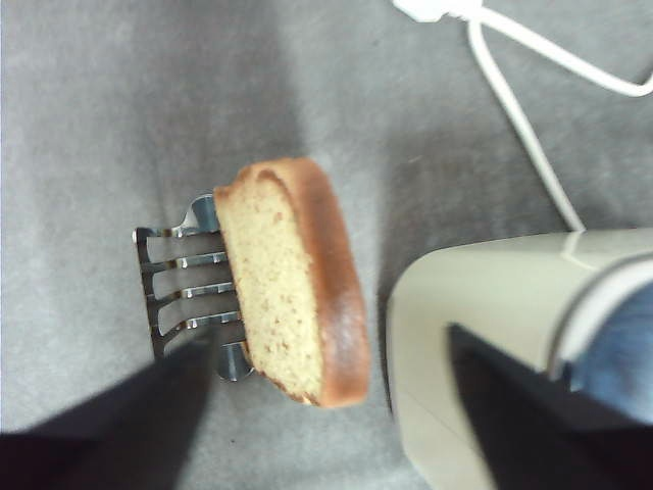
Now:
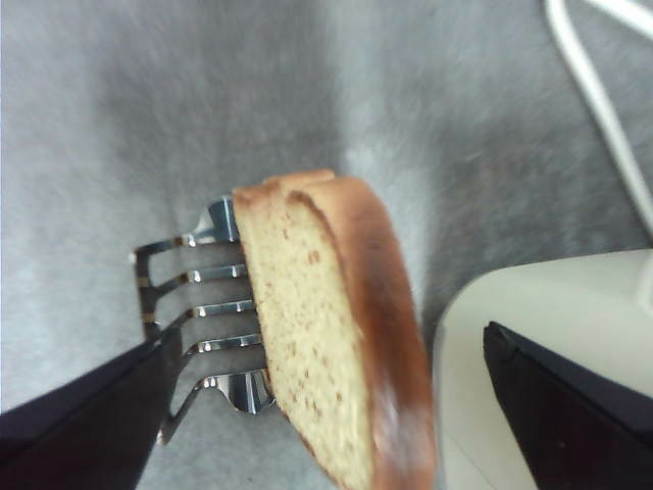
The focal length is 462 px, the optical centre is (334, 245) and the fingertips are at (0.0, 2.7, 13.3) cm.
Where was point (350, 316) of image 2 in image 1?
[303, 250]
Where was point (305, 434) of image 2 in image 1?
[278, 377]
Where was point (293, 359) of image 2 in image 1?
[266, 315]
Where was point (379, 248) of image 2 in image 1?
[322, 203]
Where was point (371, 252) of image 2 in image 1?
[317, 205]
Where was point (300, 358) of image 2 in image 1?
[272, 310]
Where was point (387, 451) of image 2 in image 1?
[331, 343]
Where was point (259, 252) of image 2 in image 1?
[237, 234]
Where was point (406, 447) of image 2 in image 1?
[343, 334]
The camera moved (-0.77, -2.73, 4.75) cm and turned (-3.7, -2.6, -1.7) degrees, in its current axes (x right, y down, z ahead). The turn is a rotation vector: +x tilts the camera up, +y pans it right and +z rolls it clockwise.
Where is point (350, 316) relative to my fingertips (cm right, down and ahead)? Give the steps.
In image 1: (303, 250)
Lens distortion: small
With the camera's turn undone = (303, 250) rotated by (3.7, 2.6, 1.7) degrees = (324, 220)
Shift in y = 220 − 316 = -96 px
Pixels from centre = 220 − 245 = -25 px
Depth = (focal length × move down − pixels from centre × move ahead) ÷ shift = (462 × (-2.73) − (-25) × 4.75) ÷ (-96) = (-1261.26 − (-118.75)) ÷ (-96) = -1142.51 ÷ (-96) = 11.9 cm
Right of the camera = (x − centre x) × depth ÷ focal length = (350 − 334) × 11.9 ÷ 462 = 0.4 cm
Down from the camera = (y − centre y) × depth ÷ focal length = (316 − 245) × 11.9 ÷ 462 = 1.8 cm
Offset = (right, down, depth) − fingertips = (0.4, 1.8, 11.9) − (0.0, 2.7, 13.3) = (0.4, -0.9, -1.4) cm
Between the fingers? maybe
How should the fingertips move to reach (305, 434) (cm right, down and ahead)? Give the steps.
In image 1: (278, 377)
Lens distortion: small
With the camera's turn undone = (278, 377) rotated by (3.7, 2.6, 1.7) degrees = (297, 343)
Shift in y = 343 − 434 = -91 px
Pixels from centre = 343 − 245 = 98 px
Depth = (focal length × move down − pixels from centre × move ahead) ÷ shift = (462 × (-2.73) − 98 × 4.75) ÷ (-91) = (-1261.26 − 465.5) ÷ (-91) = -1726.76 ÷ (-91) = 19.0 cm
Right of the camera = (x − centre x) × depth ÷ focal length = (305 − 334) × 19.0 ÷ 462 = -1.2 cm
Down from the camera = (y − centre y) × depth ÷ focal length = (434 − 245) × 19.0 ÷ 462 = 7.8 cm
Offset = (right, down, depth) − fingertips = (-1.2, 7.8, 19.0) − (0.0, 2.7, 13.3) = (-1.2, 5.1, 5.7) cm
Between the fingers? no
